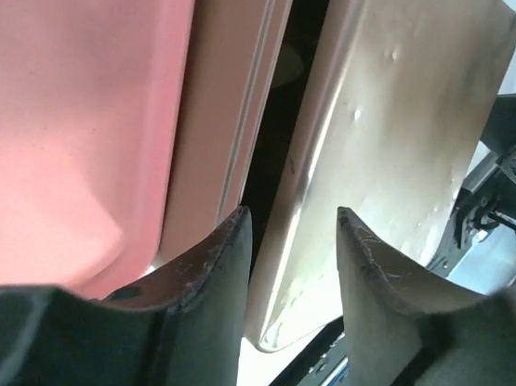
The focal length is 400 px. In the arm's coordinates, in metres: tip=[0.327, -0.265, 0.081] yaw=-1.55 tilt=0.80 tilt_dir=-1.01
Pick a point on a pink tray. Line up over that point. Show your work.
Pink tray: at (46, 25)
Spot straight below the gripper: (280, 206)
Gap right in the image ≈ -0.050 m
Gap up in the image ≈ 0.065 m
Image right, in the arm's axes = (cos(yaw), sin(yaw)) = (cos(-1.55), sin(-1.55)) = (0.021, -1.000)
Image up, in the arm's axes = (-sin(yaw), cos(yaw)) = (1.000, 0.021)
Move = gap right · image right + gap up · image up = -0.050 · (0.021, -1.000) + 0.065 · (1.000, 0.021) = (0.064, 0.051) m
New position = tip + move = (0.327, -0.265) + (0.064, 0.051) = (0.391, -0.214) m
Length of the move = √(0.064² + 0.051²) = 0.082 m
Already lined up (within 0.02 m)? 0.082 ≥ 0.02, so no
